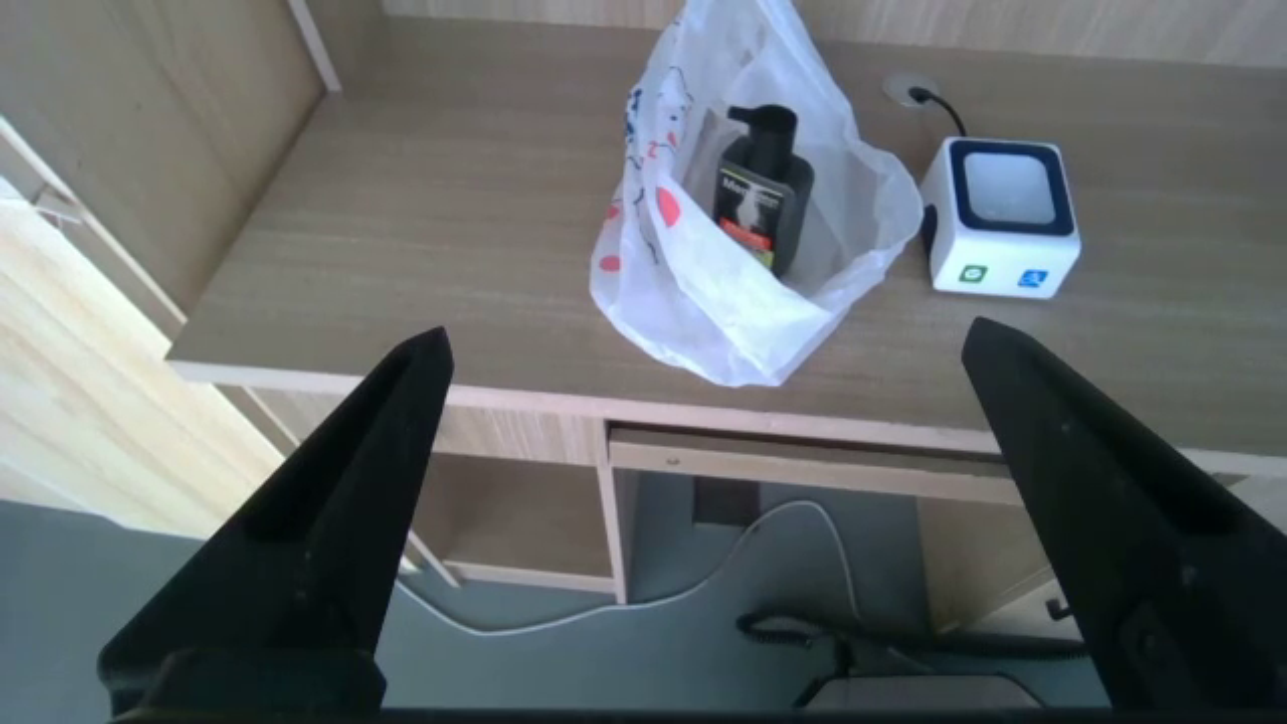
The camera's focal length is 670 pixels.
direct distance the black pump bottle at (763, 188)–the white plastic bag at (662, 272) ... 9 centimetres
